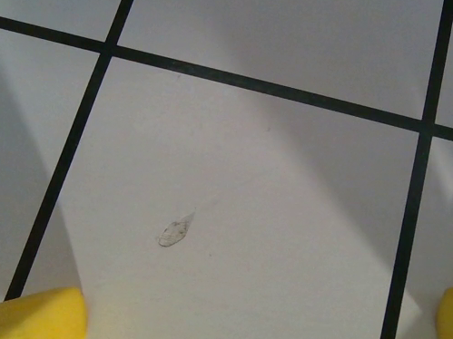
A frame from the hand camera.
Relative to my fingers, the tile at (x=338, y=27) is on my right.
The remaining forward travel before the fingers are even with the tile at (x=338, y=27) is 5.2 cm.
